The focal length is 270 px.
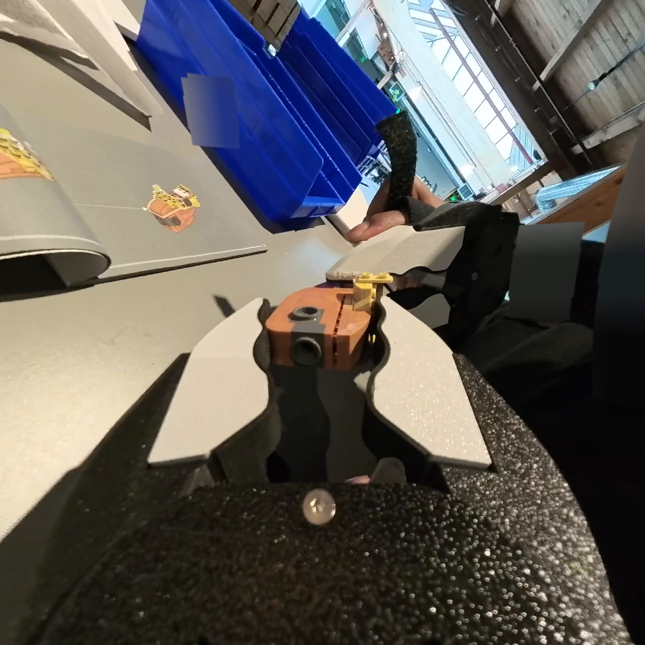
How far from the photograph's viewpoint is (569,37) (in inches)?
125.03

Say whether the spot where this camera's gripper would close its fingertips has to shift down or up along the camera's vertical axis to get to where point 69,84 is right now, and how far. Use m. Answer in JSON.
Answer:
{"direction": "up", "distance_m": 0.184}

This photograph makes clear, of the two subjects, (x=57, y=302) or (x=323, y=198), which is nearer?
(x=57, y=302)

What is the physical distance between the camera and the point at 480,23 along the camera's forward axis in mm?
4078

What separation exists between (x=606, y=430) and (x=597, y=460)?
0.03 metres

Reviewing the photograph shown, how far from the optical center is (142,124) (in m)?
0.27

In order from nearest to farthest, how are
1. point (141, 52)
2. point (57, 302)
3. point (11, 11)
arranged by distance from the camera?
point (57, 302)
point (11, 11)
point (141, 52)

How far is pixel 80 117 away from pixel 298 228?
0.847 ft

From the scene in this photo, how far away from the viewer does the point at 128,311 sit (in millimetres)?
164

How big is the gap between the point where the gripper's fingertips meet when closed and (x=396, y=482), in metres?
0.10

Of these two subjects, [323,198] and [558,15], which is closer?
[323,198]

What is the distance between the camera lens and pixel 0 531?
0.307 feet

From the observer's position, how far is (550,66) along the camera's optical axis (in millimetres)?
3599

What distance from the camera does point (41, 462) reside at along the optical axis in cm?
10.8

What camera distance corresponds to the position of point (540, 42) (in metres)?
3.85

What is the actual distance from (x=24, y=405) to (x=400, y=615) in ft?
0.51

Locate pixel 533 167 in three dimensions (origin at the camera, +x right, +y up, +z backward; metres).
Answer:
(3.566, 2.628, -4.578)

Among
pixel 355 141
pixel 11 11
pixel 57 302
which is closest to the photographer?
pixel 57 302

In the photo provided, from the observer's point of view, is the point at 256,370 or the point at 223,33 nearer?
the point at 256,370

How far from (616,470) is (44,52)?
534 mm

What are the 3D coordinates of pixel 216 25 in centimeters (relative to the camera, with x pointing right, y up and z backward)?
(-11.3, 31.4, -28.6)

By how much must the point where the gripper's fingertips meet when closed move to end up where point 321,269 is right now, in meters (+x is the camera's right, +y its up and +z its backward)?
(-0.001, 0.069, -0.264)

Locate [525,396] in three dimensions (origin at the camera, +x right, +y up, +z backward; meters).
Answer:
(0.202, -0.074, -0.269)

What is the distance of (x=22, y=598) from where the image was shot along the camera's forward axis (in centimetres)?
9.0

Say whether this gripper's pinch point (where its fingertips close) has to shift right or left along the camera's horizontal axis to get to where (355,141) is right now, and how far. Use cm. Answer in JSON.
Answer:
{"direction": "right", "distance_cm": 7.8}

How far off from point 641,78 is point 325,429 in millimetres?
5192

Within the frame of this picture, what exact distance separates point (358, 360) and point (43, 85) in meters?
0.31
